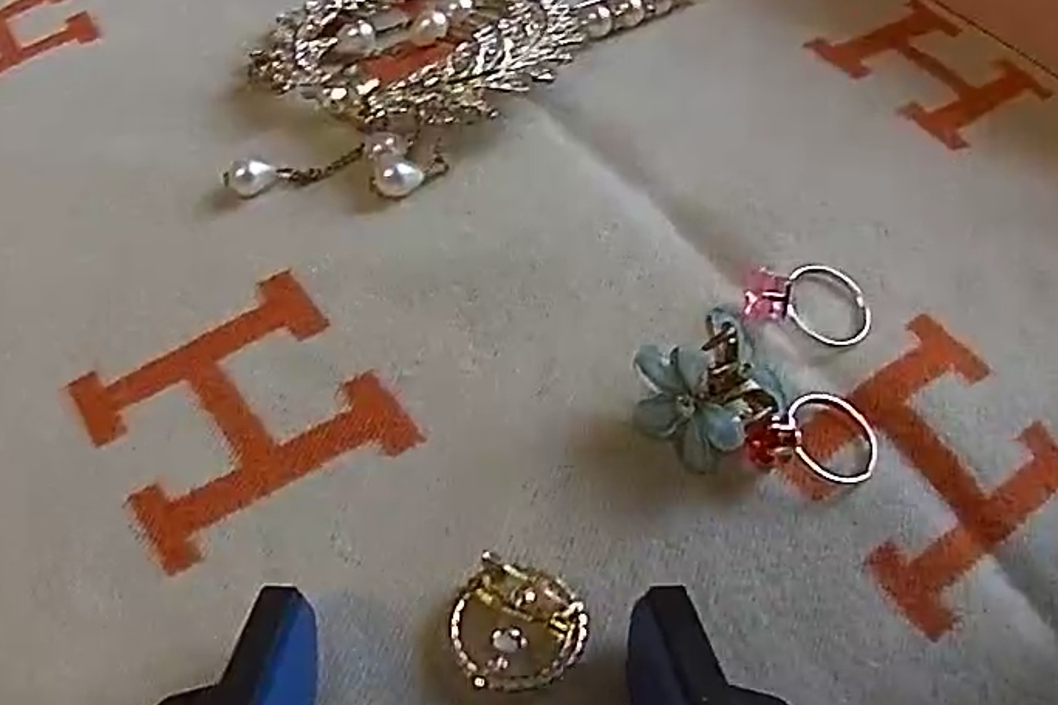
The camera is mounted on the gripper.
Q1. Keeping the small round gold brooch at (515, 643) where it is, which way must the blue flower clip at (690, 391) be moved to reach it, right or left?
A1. left

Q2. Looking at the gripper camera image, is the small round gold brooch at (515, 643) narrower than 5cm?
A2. yes

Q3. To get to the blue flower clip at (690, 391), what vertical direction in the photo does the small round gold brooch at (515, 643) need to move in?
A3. up

